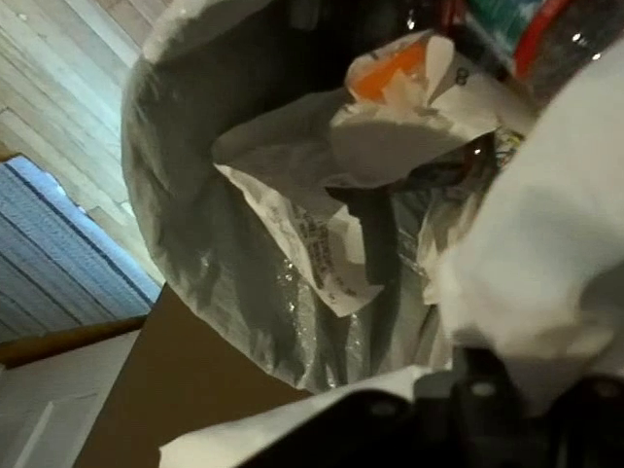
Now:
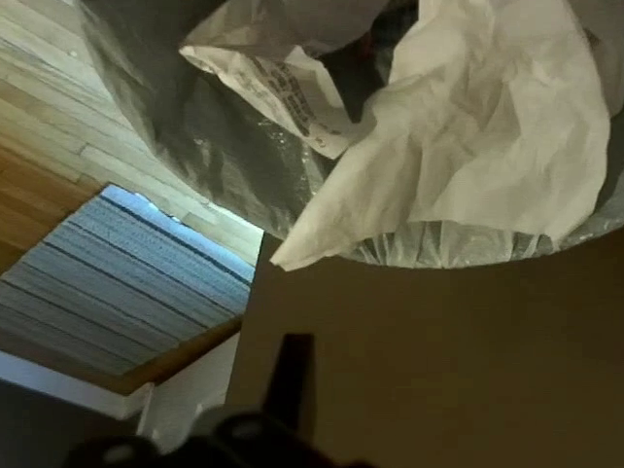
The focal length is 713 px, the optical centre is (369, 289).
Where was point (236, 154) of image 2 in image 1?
[235, 268]
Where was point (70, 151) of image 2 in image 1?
out of view
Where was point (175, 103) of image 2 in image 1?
[189, 207]
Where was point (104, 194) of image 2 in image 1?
[10, 163]
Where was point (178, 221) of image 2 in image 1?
[83, 212]
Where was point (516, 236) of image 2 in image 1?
hidden
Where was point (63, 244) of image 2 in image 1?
out of view
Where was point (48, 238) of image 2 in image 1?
out of view
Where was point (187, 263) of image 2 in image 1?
[79, 255]
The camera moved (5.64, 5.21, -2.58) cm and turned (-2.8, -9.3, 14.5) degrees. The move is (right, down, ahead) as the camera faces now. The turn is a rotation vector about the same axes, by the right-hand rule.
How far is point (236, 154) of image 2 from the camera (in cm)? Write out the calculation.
Match in image 1: (235, 268)
Lens distortion: small
With the camera's turn undone = (235, 268) rotated by (2.8, 9.3, -14.5) degrees = (346, 253)
Parallax in x = 346 - 236 = 110 px
Pixels from centre = 346 - 369 = -23 px
Depth = (focal length * move right - pixels from centre * move ahead) / parallax = (713 * 5.64 - (-23) * (-2.58)) / 110 = (4021.32 - 59.34) / 110 = 3961.98 / 110 = 36.0 cm
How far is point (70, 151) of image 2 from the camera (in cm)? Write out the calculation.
Match in image 1: out of view, so can't triangulate
Depth by eye ≈ 192.4 cm
